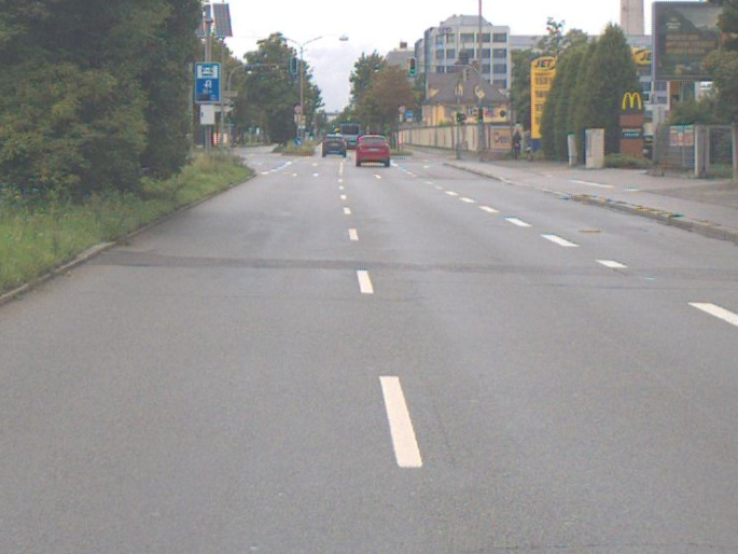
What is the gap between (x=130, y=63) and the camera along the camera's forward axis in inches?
1130

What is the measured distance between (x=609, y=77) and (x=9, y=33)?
5830 cm

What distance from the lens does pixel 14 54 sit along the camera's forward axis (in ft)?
89.3

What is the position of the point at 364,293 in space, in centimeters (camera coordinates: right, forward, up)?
(-5, 1750, -15)

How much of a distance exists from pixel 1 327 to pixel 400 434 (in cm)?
541

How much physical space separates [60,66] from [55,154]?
1.98 m

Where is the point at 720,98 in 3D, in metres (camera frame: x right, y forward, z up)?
(12.14, 61.01, 5.90)

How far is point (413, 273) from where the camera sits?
20.4 metres

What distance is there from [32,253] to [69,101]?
7.90m

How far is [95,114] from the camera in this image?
1033 inches

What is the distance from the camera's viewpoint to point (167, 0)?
27.6m

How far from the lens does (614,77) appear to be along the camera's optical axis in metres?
80.3

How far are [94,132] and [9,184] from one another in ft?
5.80

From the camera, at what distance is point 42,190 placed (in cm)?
2571

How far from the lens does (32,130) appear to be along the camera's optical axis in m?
24.9

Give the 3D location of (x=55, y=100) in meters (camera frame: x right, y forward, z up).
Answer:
(-4.61, 25.24, 2.46)

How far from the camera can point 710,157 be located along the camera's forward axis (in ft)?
183
